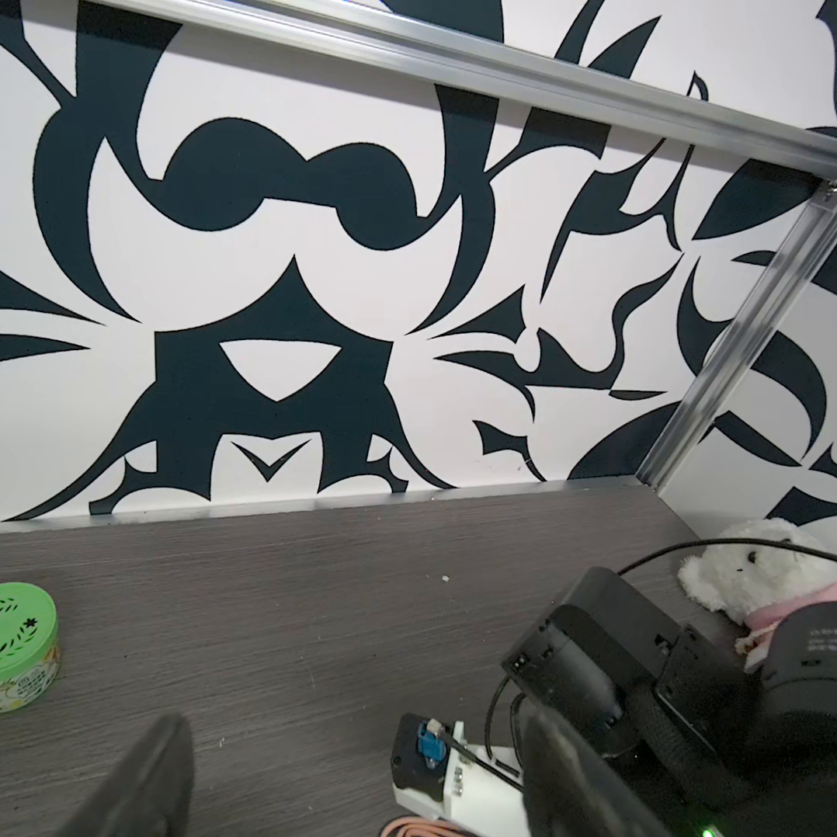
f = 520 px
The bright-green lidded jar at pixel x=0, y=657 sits 34.0 centimeters from the gripper's fingertips.
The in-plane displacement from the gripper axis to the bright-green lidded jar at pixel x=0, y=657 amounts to 22.6 centimeters to the left and 17.8 centimeters down.
